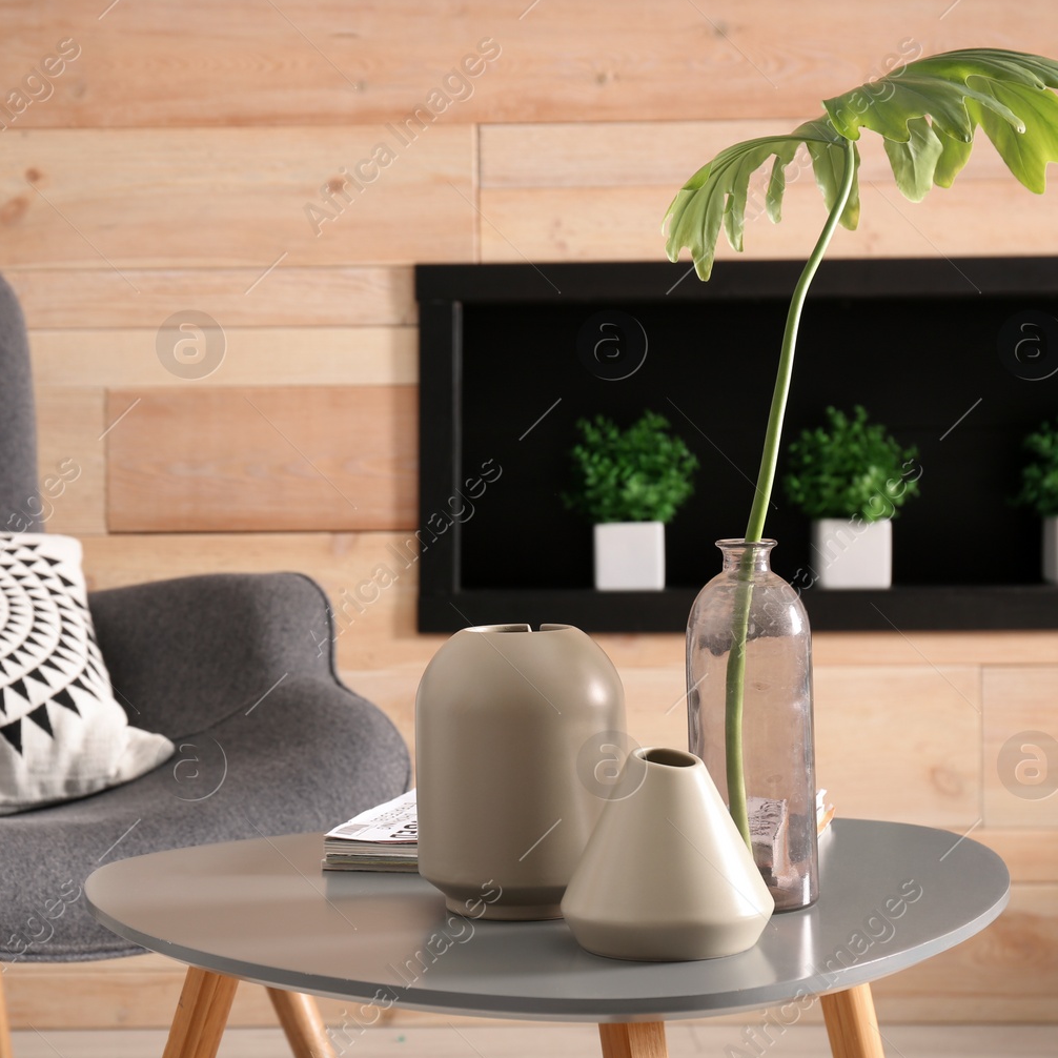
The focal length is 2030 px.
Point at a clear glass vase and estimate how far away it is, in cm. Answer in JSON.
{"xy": [769, 712], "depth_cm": 130.1}
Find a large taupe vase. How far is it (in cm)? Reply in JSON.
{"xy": [513, 764], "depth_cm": 128.1}
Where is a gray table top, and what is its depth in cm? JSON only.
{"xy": [536, 962], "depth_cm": 120.0}
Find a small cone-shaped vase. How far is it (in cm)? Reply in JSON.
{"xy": [667, 869], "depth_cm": 118.2}
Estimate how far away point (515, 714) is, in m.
1.279
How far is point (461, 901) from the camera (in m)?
1.310
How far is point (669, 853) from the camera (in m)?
1.185
